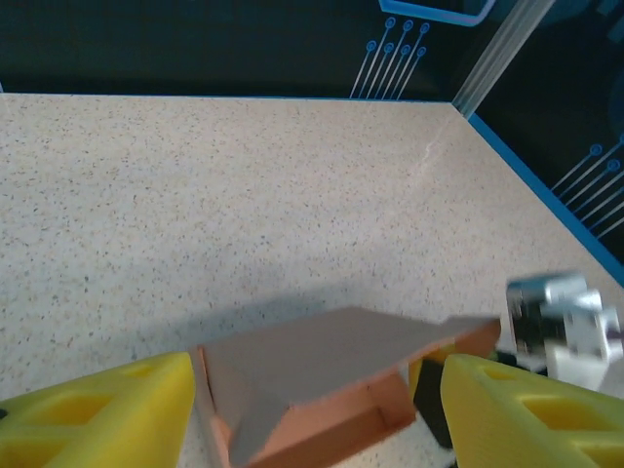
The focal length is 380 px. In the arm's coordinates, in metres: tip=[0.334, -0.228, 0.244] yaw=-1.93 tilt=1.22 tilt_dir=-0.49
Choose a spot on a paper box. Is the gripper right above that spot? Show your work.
Paper box: pixel (304, 392)
Where the gripper would land: (244, 452)
Gap right in the image ≈ 0.019 m
Gap up in the image ≈ 0.020 m
Image right, in the arm's axes = (cos(yaw), sin(yaw)) = (cos(-1.93), sin(-1.93)) = (-0.352, -0.936)
Image up, in the arm's axes = (-sin(yaw), cos(yaw)) = (0.936, -0.352)
Move = gap right × image right + gap up × image up = 0.019 × (-0.352, -0.936) + 0.020 × (0.936, -0.352) = (0.012, -0.025) m
Goal = tip + move = (0.334, -0.228) + (0.012, -0.025) = (0.346, -0.253) m
Distance to move = √(0.012² + (-0.025)²) = 0.028 m
Lined up (within 0.02 m)? 0.028 ≥ 0.02, so no
